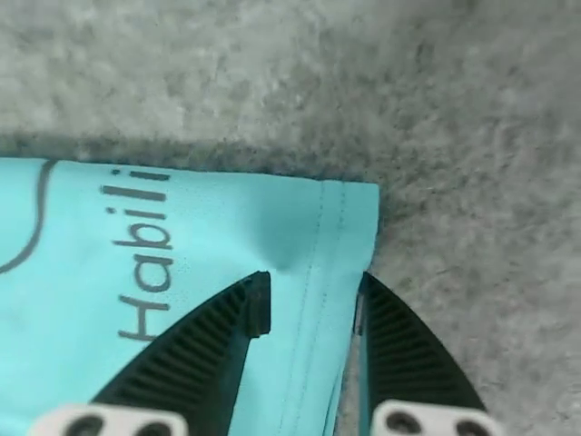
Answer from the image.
Question: I'd like to know the distance between the point at (x=494, y=128) and the point at (x=83, y=175).
A: 124 millimeters B: 200 millimeters
Answer: A

Question: Distance of the point at (x=97, y=290) from the lens?
A: 136 millimeters B: 584 millimeters C: 281 millimeters D: 65 millimeters
Answer: A

Question: Give the depth of the point at (x=494, y=128) relative to the camera.
A: 58 millimeters B: 124 millimeters
Answer: B

Question: Depth to the point at (x=559, y=365), please.
A: 330 millimeters B: 676 millimeters C: 161 millimeters
Answer: C

Question: What's the straight distance from the point at (x=216, y=272) over to the point at (x=97, y=290)?
A: 19 millimeters B: 40 millimeters C: 9 millimeters
Answer: B

Question: How far does the point at (x=119, y=91) sit from the point at (x=559, y=365)?
A: 306 millimeters B: 70 millimeters C: 187 millimeters D: 114 millimeters
Answer: C

Question: Give the depth of the point at (x=83, y=175) relative to the camera.
A: 123 millimeters B: 239 millimeters
Answer: A

